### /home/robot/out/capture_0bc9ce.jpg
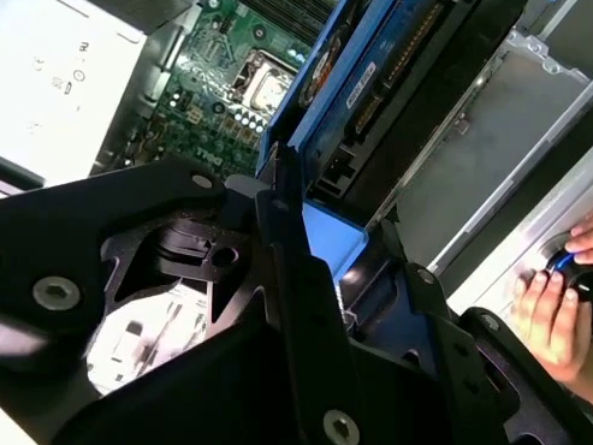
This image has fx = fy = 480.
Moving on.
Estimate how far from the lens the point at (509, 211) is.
31.0 centimeters.
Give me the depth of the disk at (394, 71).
12.9 centimeters.
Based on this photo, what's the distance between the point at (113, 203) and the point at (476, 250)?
28.4 centimeters.
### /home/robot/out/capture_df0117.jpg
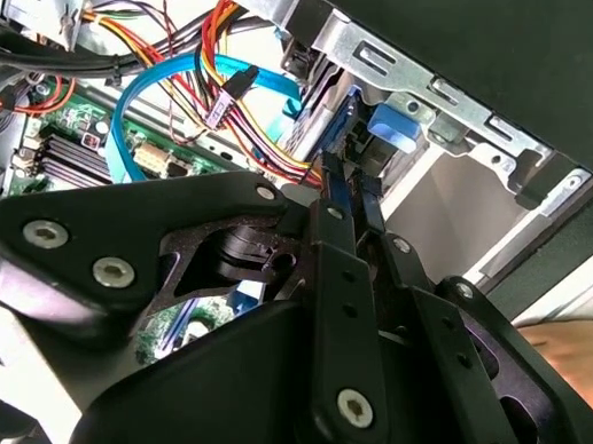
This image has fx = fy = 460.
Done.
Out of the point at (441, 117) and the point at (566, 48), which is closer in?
The point at (566, 48).
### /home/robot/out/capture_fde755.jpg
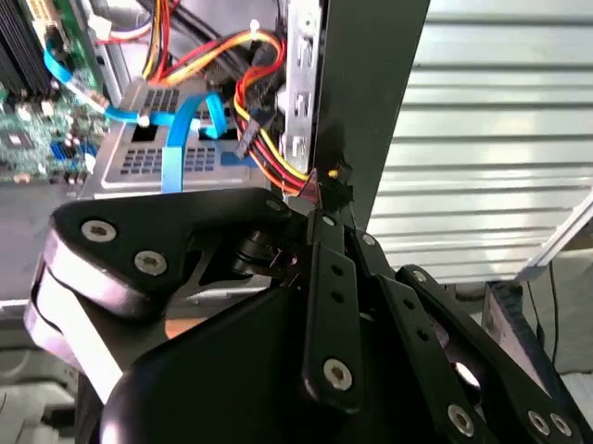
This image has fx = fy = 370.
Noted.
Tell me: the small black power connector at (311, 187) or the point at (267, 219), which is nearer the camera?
The point at (267, 219).
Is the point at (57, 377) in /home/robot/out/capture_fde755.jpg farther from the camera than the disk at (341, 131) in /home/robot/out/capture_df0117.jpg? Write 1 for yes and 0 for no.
1
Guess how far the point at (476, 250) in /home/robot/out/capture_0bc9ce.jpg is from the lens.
32.4 centimeters.
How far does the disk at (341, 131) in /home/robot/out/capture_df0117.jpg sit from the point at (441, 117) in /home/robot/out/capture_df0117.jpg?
3.4 centimeters.
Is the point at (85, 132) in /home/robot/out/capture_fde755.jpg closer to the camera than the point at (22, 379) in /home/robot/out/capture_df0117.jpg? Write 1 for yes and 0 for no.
0
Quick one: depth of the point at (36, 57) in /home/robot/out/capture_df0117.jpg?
21.8 centimeters.
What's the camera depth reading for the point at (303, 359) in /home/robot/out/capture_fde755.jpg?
6.7 centimeters.
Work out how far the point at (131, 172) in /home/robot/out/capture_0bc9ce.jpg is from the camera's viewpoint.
9.9 centimeters.
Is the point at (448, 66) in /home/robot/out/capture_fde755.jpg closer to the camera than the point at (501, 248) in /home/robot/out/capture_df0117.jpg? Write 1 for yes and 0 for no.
0
